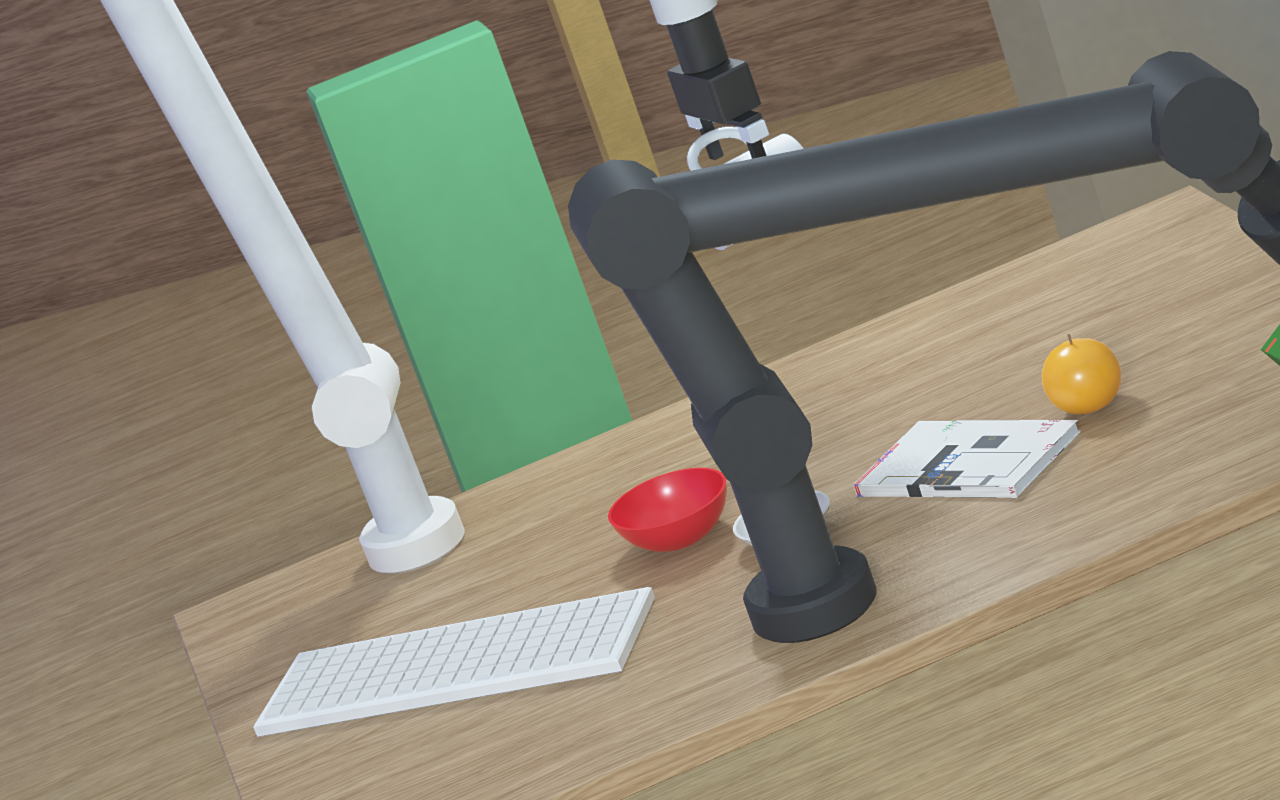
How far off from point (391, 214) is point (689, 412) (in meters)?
0.88

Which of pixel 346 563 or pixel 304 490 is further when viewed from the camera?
pixel 304 490

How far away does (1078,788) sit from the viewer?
371.0 cm

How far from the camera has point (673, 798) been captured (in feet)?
13.08

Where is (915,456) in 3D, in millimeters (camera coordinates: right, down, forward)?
(254, 52, 3118)

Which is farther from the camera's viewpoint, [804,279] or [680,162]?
[680,162]

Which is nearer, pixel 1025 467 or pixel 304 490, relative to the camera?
pixel 1025 467

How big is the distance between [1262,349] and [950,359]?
451mm

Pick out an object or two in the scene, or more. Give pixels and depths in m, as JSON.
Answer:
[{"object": "bowl", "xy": [670, 509], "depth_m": 3.187}, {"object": "keyboard", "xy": [457, 662], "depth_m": 3.027}]

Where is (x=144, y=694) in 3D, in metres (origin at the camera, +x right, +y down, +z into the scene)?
(-0.697, 0.414, 4.762)

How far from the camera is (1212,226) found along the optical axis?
11.209 ft

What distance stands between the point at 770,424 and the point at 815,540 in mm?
124

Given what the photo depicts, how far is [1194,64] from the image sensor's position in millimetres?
2746

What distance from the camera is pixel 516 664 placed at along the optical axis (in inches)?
117.46

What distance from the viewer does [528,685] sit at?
9.737 feet

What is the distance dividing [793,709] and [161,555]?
8.390ft

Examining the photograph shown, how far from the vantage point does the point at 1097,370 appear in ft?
10.07

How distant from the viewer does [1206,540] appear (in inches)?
112.83
